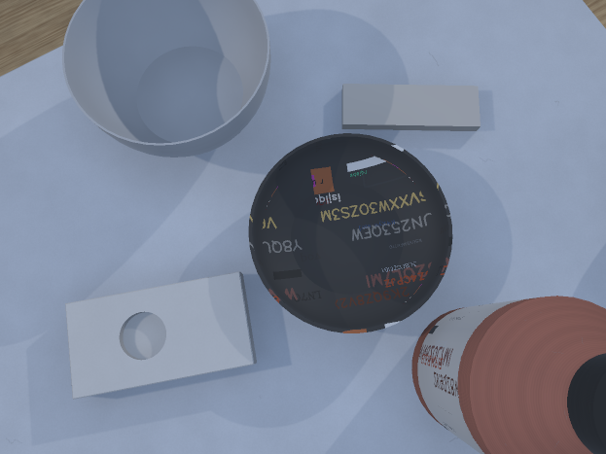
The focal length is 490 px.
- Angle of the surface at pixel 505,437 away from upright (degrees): 36
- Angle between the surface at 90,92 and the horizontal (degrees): 75
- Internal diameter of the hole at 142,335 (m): 0.024
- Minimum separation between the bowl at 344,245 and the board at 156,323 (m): 0.011
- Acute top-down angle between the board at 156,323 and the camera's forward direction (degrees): 83
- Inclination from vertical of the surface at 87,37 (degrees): 7
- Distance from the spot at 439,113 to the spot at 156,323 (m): 0.195
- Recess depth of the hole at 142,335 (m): 0.005
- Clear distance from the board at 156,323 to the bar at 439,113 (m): 0.102
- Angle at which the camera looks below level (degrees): 78
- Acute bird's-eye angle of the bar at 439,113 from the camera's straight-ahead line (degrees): 85
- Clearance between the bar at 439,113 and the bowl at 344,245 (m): 0.018
